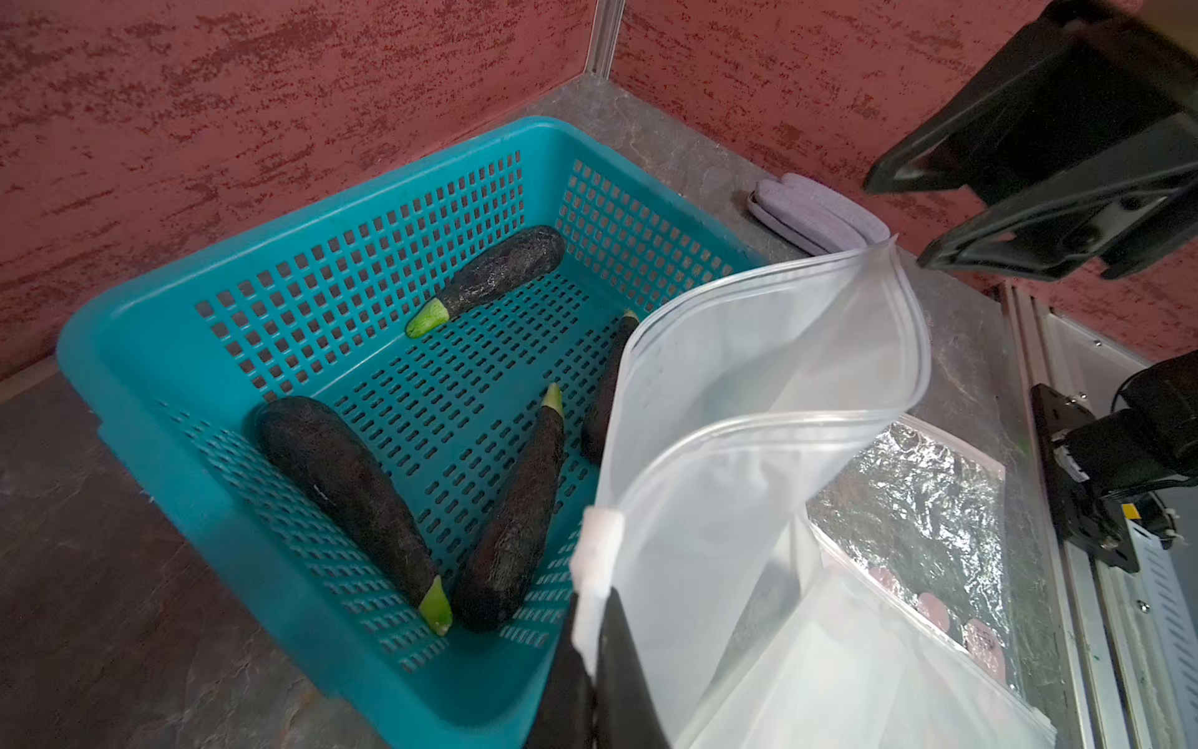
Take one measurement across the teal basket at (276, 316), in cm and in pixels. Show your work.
True span ~ 37.0 cm
Edges: (246, 605), (572, 127)
Span in the image = sqrt((572 - 246)**2 + (605 - 127)**2) = 579 px
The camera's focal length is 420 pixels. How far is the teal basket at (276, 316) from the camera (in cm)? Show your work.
Depth = focal length * true span / span in the image = 420 * 37.0 / 579 = 26.8 cm
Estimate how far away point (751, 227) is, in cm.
55.6
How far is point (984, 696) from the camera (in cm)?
29.8
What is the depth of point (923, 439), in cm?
39.0
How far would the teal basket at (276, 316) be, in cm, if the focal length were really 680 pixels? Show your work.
Depth = focal length * true span / span in the image = 680 * 37.0 / 579 = 43.5 cm
